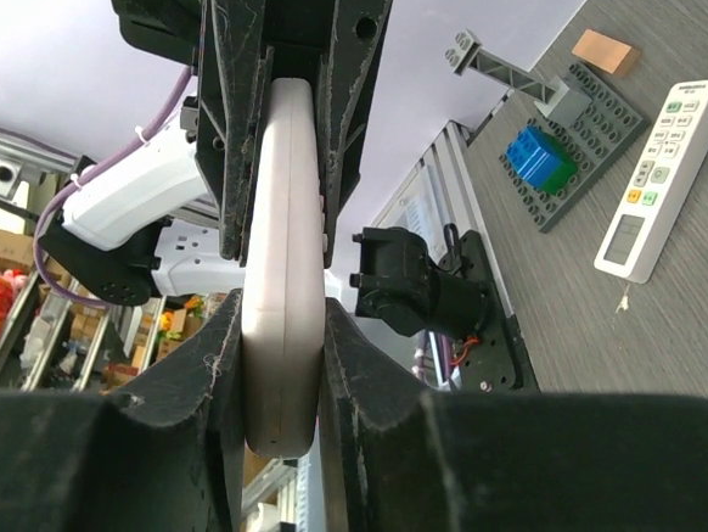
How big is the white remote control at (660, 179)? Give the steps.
Physical size ≈ 14.7 cm
Opposite edges: (617, 275), (707, 80)
Apparent size = √((707 − 617)² + (275 − 80)²) = 215 px
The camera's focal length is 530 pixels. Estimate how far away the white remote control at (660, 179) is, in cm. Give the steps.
Depth = focal length × physical size ÷ apparent size = 530 × 14.7 ÷ 215 = 36.2 cm
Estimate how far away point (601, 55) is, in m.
0.475
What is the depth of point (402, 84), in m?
0.706
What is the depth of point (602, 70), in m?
0.487
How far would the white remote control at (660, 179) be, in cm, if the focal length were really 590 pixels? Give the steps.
Depth = focal length × physical size ÷ apparent size = 590 × 14.7 ÷ 215 = 40.3 cm
